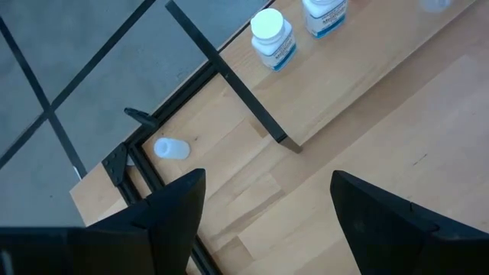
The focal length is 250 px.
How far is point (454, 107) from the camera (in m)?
0.333
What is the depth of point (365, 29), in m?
0.336
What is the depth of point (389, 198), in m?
0.074
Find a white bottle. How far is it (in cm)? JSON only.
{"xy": [325, 11], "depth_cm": 29.9}
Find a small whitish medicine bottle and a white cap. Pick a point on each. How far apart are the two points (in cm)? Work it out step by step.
Small whitish medicine bottle: at (272, 40), depth ≈ 29.7 cm
White cap: at (267, 21), depth ≈ 29.1 cm
Difference in the image plane ≈ 2.1 cm
Depth difference = 29.7 − 29.1 = 0.6 cm
Straight-line distance = √(difference in the image plane² + depth difference²) = √(2.1² + 0.6²) = 2.2 cm
